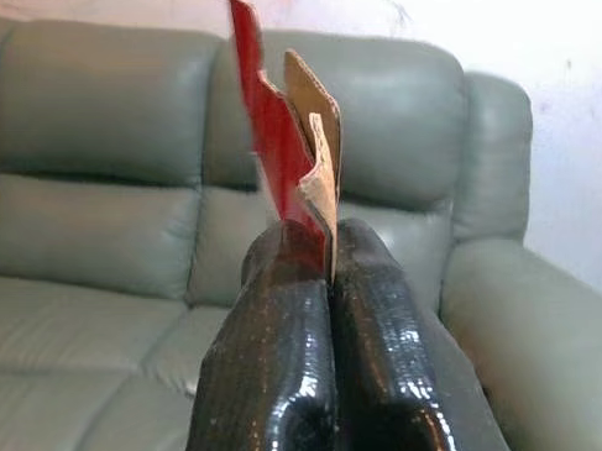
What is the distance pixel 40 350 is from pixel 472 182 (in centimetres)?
88.5

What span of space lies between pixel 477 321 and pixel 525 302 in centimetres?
8.6

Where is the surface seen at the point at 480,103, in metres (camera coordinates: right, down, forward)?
(0.377, -0.260, 1.075)

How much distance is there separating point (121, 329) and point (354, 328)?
0.926 metres

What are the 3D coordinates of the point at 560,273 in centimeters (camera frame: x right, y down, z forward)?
(46.7, 8.7, 93.1)

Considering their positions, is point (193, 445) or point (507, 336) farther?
point (507, 336)

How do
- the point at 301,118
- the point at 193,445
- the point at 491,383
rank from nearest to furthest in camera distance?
1. the point at 193,445
2. the point at 301,118
3. the point at 491,383

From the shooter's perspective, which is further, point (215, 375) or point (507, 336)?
point (507, 336)

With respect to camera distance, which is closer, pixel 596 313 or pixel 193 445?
pixel 193 445

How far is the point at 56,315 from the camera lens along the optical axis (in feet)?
3.008

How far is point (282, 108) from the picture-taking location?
101 mm

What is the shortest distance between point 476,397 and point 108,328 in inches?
37.00

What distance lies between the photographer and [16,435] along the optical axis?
65.1 centimetres

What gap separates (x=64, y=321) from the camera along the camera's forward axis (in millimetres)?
906

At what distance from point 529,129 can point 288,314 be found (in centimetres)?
117.4

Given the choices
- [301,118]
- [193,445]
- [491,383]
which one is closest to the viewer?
[193,445]

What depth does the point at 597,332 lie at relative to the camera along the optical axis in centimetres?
82.6

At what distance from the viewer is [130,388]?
0.779 metres

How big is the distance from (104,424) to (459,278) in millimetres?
671

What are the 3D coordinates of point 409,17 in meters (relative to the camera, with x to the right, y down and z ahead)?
(0.261, -0.505, 1.216)

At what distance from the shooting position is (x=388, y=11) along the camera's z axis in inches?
47.90

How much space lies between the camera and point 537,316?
855 mm

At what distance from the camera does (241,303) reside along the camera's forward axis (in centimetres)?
6.8
